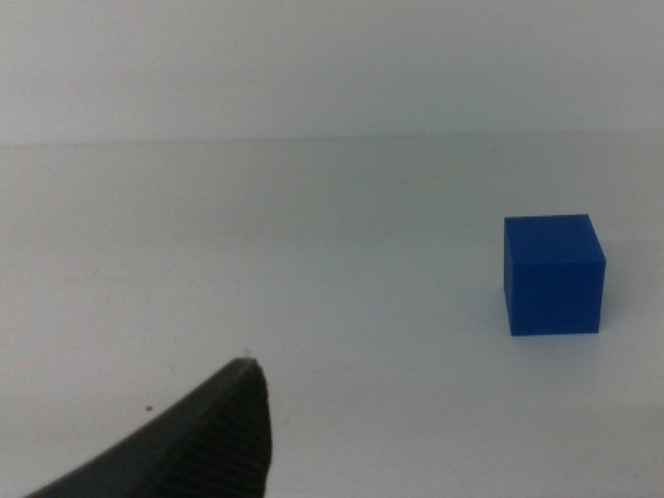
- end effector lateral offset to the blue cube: right: 5.6 cm
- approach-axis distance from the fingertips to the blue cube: 23.0 cm
